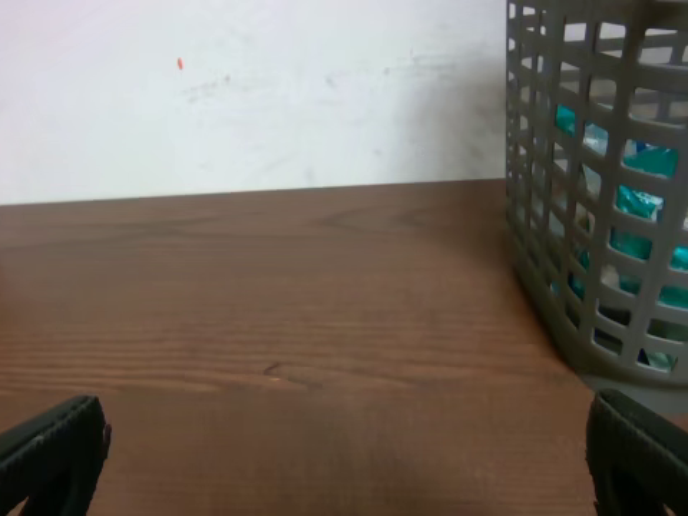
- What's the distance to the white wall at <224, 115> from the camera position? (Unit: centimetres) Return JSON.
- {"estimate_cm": 57.4}
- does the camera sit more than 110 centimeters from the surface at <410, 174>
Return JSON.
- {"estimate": false}
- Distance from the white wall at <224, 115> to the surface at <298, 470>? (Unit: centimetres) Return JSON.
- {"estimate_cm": 44.6}
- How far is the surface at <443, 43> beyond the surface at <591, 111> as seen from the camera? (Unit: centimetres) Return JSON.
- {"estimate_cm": 29.6}
